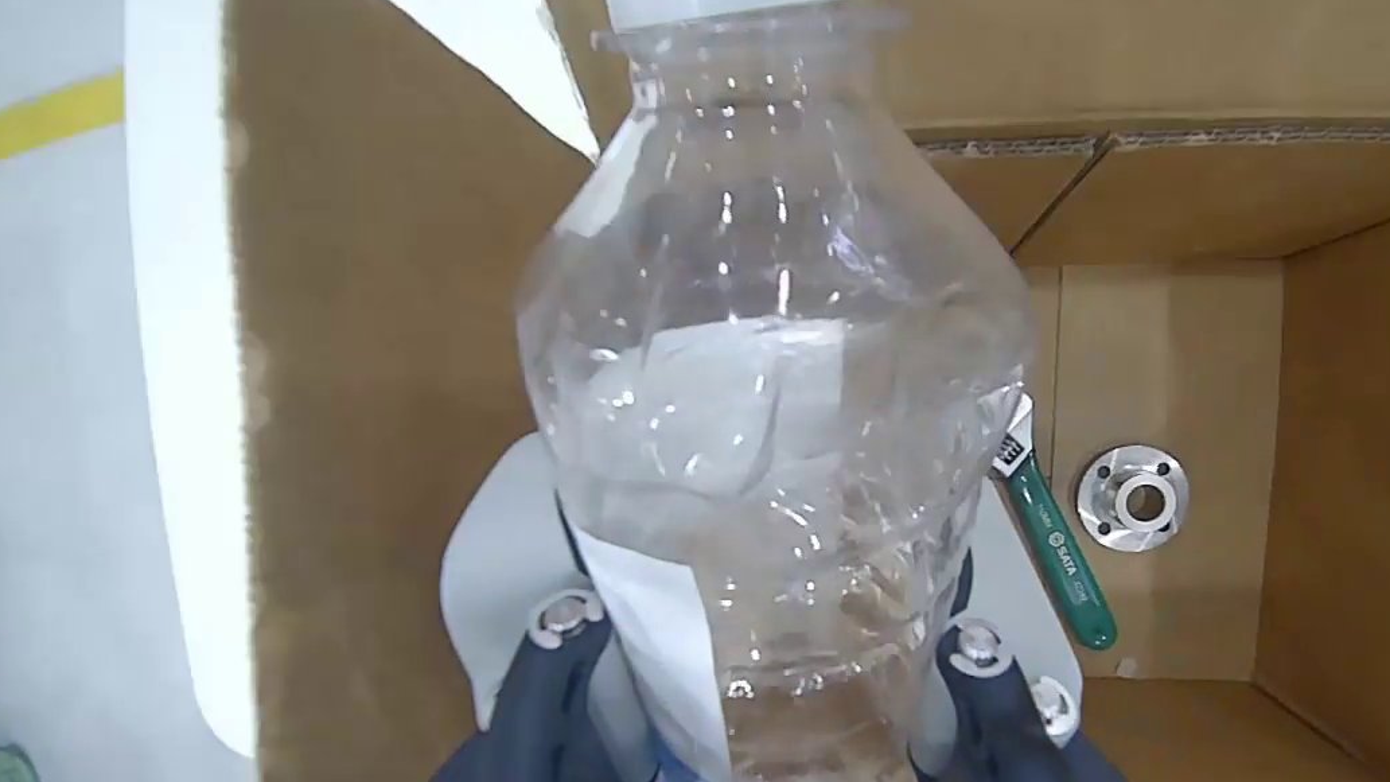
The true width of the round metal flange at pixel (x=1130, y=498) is 0.05m.
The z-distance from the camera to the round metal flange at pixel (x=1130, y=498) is 0.31m.
